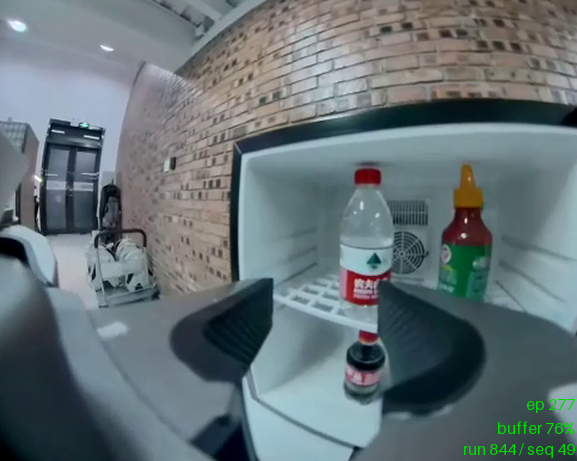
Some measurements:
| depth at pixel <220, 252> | 38.3 inches. |
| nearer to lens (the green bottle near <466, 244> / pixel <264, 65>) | The green bottle near <466, 244>. |
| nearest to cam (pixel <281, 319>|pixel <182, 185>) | Pixel <281, 319>. |
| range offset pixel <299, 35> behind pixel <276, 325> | 9.0 inches. |
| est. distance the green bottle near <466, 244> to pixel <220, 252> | 39.6 inches. |
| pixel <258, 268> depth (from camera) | 10.4 inches. |
